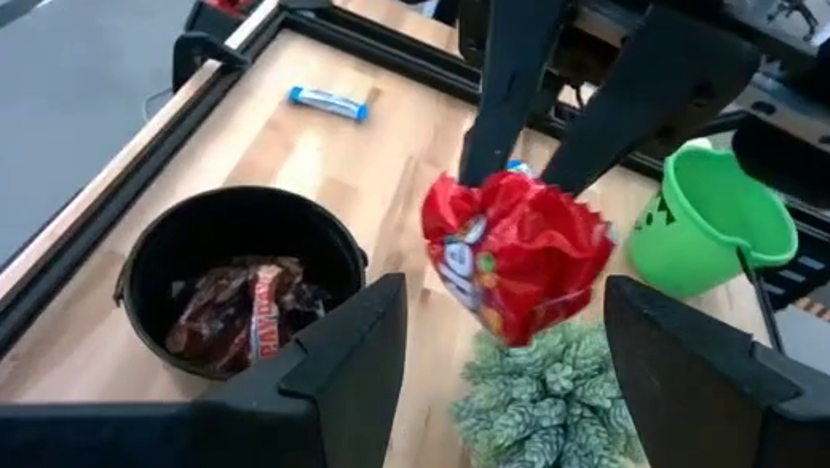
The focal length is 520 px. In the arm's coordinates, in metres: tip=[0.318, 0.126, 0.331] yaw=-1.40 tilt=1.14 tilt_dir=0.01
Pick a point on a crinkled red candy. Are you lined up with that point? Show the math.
Crinkled red candy: at (516, 253)
Spot straight below the gripper: (496, 314)
Gap right in the picture: about 0.002 m
Gap up in the picture: about 0.011 m
Picture right, in the arm's axes = (cos(yaw), sin(yaw)) = (cos(-1.40), sin(-1.40)) = (0.170, -0.985)
Picture up, in the arm's axes = (-sin(yaw), cos(yaw)) = (0.985, 0.170)
Move = gap right * picture right + gap up * picture up = 0.002 * (0.170, -0.985) + 0.011 * (0.985, 0.170) = (0.011, 0.000) m
Goal = tip + move = (0.318, 0.126) + (0.011, 0.000) = (0.329, 0.126) m
Distance to move = sqrt(0.011^2 + 0.000^2) = 0.011 m
Lined up (within 0.02 m)? 0.011 < 0.02, so yes
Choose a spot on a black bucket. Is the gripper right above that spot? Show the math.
Black bucket: at (241, 280)
Spot straight below the gripper: (496, 314)
Gap right in the picture: about -0.093 m
Gap up in the picture: about 0.160 m
Picture right, in the arm's axes = (cos(yaw), sin(yaw)) = (cos(-1.40), sin(-1.40)) = (0.170, -0.985)
Picture up, in the arm's axes = (-sin(yaw), cos(yaw)) = (0.985, 0.170)
Move = gap right * picture right + gap up * picture up = -0.093 * (0.170, -0.985) + 0.160 * (0.985, 0.170) = (0.142, 0.119) m
Goal = tip + move = (0.318, 0.126) + (0.142, 0.119) = (0.460, 0.245) m
Distance to move = sqrt(0.142^2 + 0.119^2) = 0.185 m
Lined up (within 0.02 m)? 0.185 >= 0.02, so no
